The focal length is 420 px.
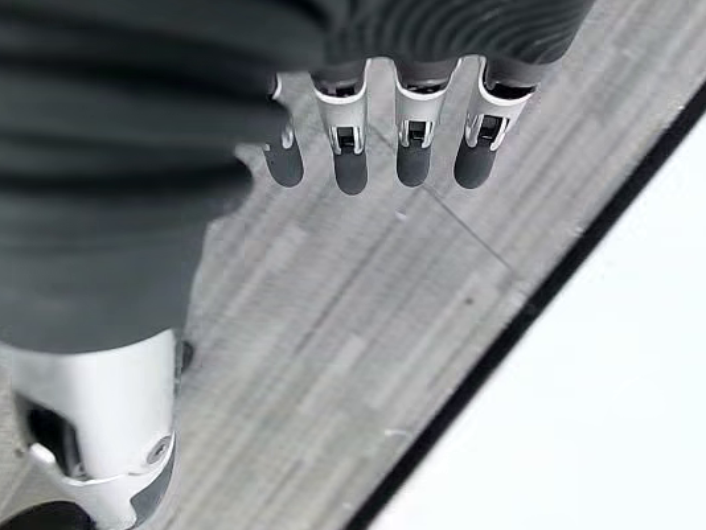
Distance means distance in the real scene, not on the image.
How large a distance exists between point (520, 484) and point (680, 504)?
0.231 m

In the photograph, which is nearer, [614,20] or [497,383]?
[614,20]

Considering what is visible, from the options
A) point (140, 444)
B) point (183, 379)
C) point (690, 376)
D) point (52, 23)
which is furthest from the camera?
point (690, 376)

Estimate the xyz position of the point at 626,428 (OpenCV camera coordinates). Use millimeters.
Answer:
(456, 275, 716)

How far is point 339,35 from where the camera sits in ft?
0.248

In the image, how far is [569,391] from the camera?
765 millimetres

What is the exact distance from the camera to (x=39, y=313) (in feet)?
0.300

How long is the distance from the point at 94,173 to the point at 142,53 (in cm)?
2.3

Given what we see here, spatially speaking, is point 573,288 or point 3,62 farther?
point 573,288

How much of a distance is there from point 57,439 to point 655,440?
84.8 cm

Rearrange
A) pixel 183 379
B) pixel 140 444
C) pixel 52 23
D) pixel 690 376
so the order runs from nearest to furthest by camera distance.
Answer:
pixel 52 23
pixel 140 444
pixel 183 379
pixel 690 376

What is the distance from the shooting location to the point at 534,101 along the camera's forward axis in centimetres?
67.6

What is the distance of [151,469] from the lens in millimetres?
160

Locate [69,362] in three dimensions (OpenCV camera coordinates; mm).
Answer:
(-73, 25, 104)

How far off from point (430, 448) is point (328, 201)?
0.551 meters

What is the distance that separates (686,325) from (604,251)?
0.174 meters

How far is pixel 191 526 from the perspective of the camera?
0.678 metres

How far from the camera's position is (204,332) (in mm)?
582

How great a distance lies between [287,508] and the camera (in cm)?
75.3

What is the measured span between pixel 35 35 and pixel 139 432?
0.121 m

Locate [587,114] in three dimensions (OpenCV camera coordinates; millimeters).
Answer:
(388, -249, 727)

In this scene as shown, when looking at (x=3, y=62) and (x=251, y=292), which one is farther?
(x=251, y=292)

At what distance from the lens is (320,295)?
0.638 meters
